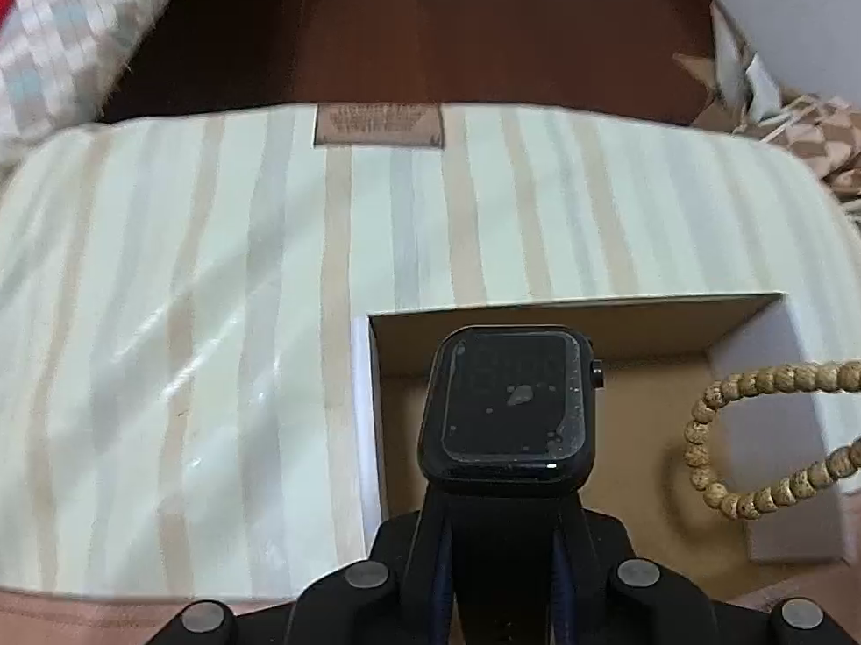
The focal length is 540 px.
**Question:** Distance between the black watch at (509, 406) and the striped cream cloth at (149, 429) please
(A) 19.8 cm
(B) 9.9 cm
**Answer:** A

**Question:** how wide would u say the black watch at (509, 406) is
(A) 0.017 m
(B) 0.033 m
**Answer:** B

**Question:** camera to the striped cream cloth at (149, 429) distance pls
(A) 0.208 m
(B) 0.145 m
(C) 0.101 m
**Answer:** A

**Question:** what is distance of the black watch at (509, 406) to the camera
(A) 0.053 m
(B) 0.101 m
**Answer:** B

